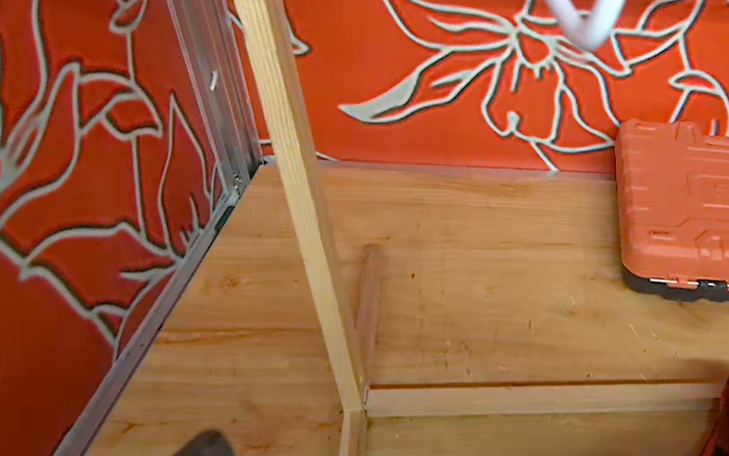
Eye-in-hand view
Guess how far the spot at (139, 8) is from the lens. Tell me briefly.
It's about 0.546 m away.
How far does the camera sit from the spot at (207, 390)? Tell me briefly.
Close to 0.491 m.
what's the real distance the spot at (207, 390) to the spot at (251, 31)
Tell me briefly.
It's about 0.302 m.
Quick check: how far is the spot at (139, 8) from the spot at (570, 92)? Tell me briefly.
Around 0.398 m, point to point.
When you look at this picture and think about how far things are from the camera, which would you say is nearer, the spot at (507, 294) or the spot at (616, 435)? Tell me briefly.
Should be the spot at (616, 435).
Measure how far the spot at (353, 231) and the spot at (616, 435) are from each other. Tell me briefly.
Best guess: 0.293 m.
